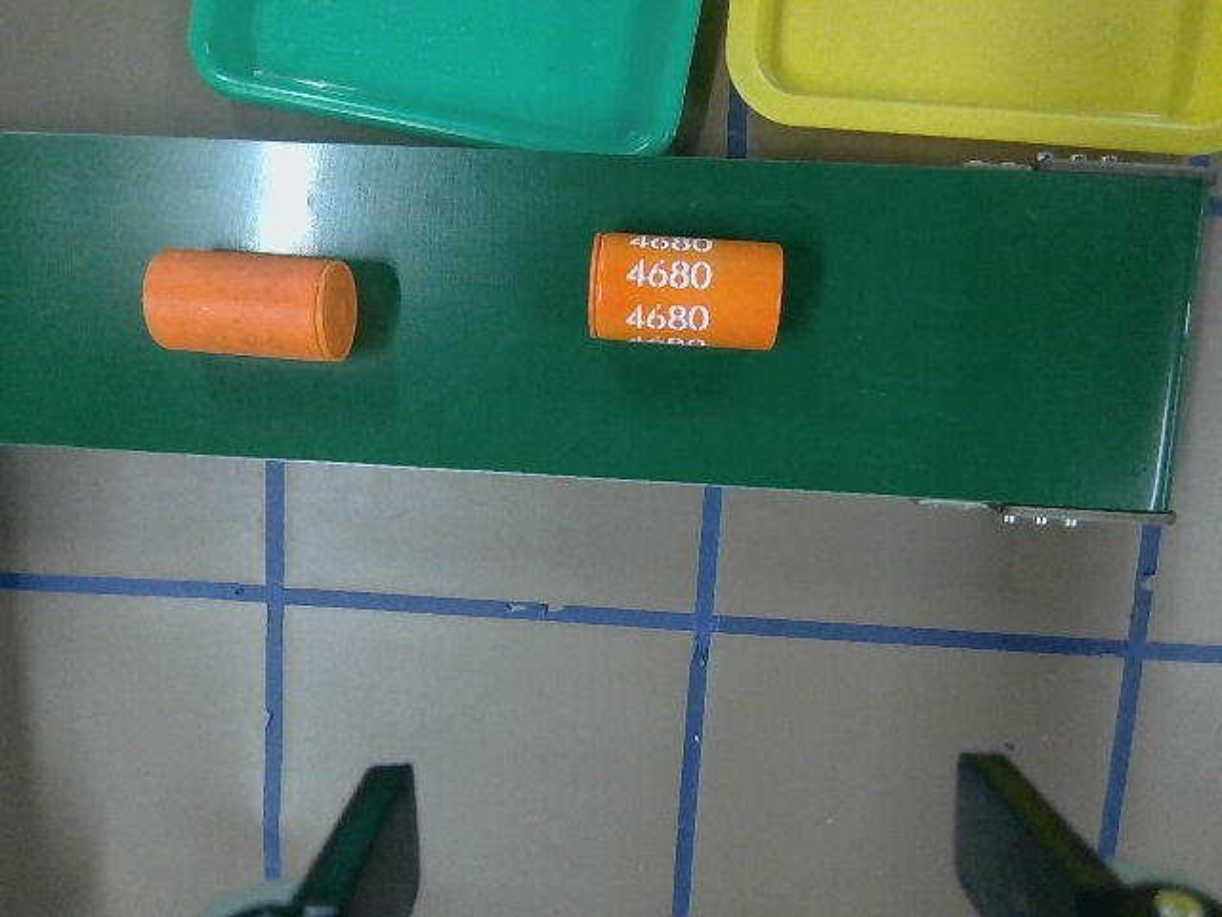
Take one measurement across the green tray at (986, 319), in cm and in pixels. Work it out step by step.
True size: about 14.5 cm
Opposite edges: (587, 475), (603, 158)
Apparent size = sqrt((603 - 587)^2 + (475 - 158)^2) = 317 px
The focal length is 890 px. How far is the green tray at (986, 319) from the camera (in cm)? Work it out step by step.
Distance from the camera = focal length * true size / apparent size = 890 * 14.5 / 317 = 40.7 cm
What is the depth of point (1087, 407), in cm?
40.2
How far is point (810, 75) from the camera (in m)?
0.456
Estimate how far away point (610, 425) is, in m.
0.414
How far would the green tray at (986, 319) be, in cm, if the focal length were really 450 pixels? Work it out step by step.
Distance from the camera = focal length * true size / apparent size = 450 * 14.5 / 317 = 20.6 cm
